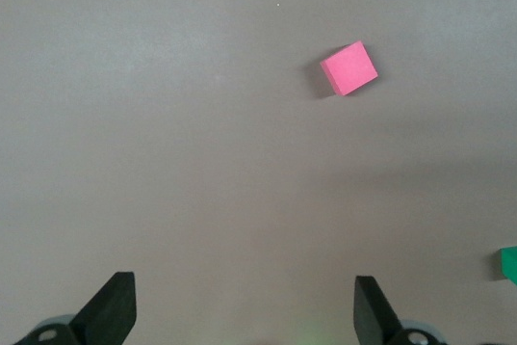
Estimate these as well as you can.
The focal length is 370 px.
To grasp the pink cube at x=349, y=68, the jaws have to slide right.
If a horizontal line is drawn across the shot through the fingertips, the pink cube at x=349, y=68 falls above it.
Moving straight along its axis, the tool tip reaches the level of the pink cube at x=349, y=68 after 401mm.
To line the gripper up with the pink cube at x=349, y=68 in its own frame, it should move 129mm to the right and 155mm up.
